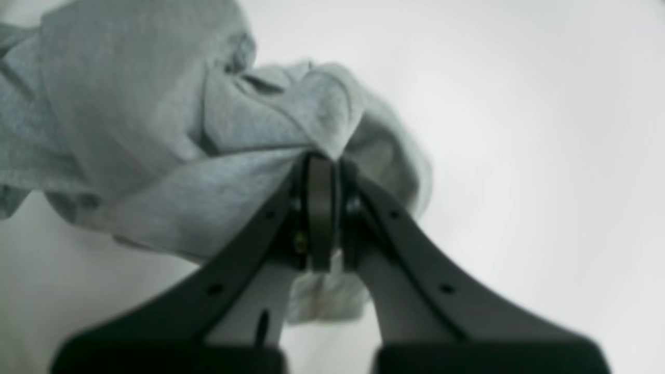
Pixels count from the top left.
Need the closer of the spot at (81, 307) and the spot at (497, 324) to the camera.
spot at (497, 324)
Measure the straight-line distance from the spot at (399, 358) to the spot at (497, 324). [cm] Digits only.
2
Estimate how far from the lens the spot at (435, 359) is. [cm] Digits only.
4
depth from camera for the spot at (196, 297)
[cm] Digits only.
6
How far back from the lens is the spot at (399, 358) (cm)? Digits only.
4
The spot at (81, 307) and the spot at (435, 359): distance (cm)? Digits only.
30
